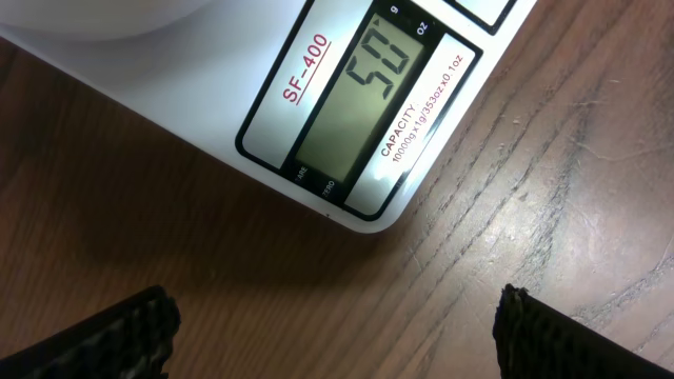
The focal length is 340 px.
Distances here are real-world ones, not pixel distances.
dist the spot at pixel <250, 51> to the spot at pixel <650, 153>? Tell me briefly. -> roughly 15 cm
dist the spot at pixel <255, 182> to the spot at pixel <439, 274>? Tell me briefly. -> roughly 9 cm
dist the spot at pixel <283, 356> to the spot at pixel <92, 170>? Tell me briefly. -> roughly 11 cm
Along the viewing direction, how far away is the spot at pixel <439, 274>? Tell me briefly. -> Maybe 14 cm.
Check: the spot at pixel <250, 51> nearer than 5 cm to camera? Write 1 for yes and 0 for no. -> 0
